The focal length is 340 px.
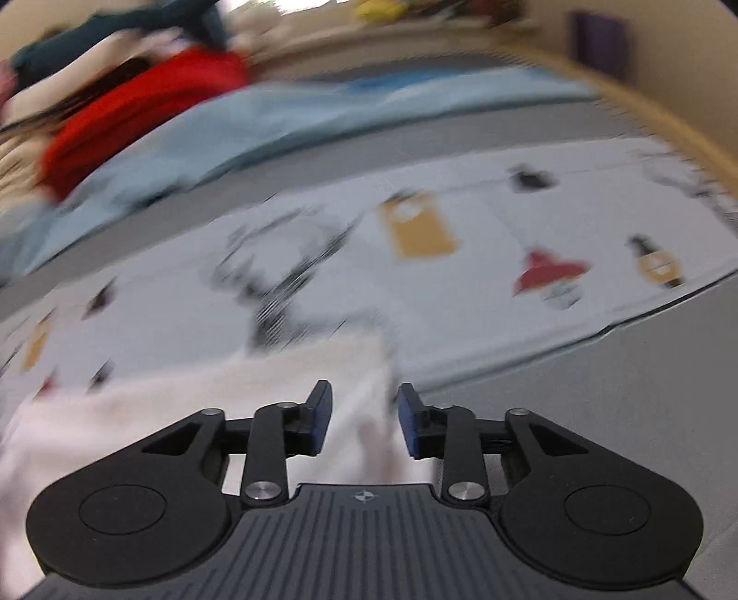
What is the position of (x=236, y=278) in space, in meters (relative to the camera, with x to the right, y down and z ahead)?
(-0.142, -0.035, 0.357)

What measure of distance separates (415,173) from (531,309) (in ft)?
0.829

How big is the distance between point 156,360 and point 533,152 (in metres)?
0.547

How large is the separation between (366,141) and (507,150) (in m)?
0.227

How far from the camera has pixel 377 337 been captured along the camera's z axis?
26.9 cm

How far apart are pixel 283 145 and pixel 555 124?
485 mm

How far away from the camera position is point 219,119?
53.7 centimetres

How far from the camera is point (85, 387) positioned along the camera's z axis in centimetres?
30.0

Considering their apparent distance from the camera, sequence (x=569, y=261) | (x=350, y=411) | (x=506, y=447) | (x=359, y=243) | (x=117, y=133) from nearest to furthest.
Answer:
(x=506, y=447) < (x=350, y=411) < (x=569, y=261) < (x=359, y=243) < (x=117, y=133)

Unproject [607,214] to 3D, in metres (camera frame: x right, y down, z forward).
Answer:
(0.273, -0.109, 0.311)

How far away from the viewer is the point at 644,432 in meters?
0.170

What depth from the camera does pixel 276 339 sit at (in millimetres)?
291

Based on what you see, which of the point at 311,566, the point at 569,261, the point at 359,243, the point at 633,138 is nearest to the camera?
the point at 311,566

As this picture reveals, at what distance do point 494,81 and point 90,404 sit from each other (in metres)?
0.915

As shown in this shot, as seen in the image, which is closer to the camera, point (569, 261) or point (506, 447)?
point (506, 447)

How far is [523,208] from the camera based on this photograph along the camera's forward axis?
33.9 cm

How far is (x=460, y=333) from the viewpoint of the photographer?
25.8 cm

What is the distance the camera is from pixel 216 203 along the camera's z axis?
491mm

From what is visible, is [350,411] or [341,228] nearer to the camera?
[350,411]

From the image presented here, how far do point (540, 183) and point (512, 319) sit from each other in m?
0.222

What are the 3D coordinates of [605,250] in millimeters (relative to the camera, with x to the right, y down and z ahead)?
(238, -60, 279)

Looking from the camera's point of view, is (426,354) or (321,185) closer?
(426,354)

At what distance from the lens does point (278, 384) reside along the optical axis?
24.5cm
